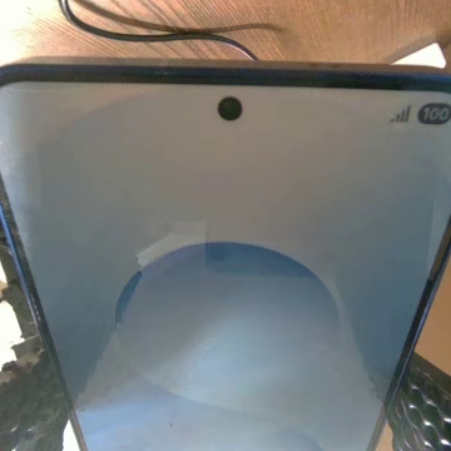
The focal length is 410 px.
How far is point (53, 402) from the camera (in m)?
0.082
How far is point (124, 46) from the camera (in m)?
0.273
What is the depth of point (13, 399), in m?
0.070
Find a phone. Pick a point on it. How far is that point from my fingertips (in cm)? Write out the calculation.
Where the fingertips would meet: pixel (232, 370), depth: about 9.5 cm
Phone: pixel (233, 199), depth: about 6.8 cm
Forward = object depth - fingertip depth = 6.8 - 9.5 = -2.7 cm
Right of the fingertips: about 0.0 cm
Down from the fingertips: about -3.8 cm
Distance = sqrt(forward^2 + right^2 + down^2) = sqrt((-2.7)^2 + 0.0^2 + (-3.8)^2) = 4.7 cm
